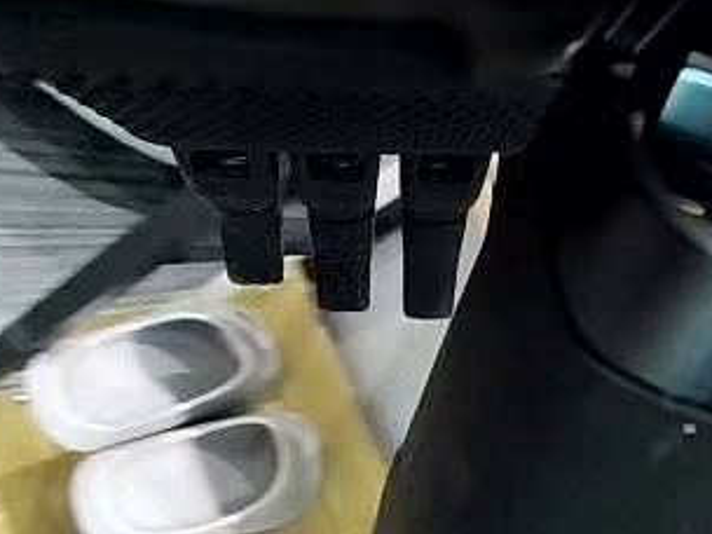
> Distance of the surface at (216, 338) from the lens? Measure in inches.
23.1 in
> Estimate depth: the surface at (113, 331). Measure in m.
0.528 m
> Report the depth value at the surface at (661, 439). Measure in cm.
6.4 cm
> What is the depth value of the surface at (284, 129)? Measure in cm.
8.4 cm
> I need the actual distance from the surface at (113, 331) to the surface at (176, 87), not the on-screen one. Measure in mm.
486 mm
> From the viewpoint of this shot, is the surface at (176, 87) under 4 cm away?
no
